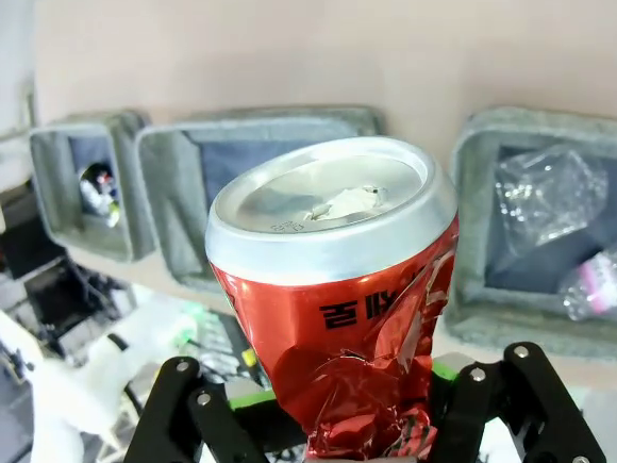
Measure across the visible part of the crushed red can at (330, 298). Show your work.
Actual size: about 5.7 cm
Edge pixels: (229, 298), (447, 298)
Size in the image = 447 - 229 = 218 px
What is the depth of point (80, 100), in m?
0.562
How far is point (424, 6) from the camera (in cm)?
33.6
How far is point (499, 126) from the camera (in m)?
0.282
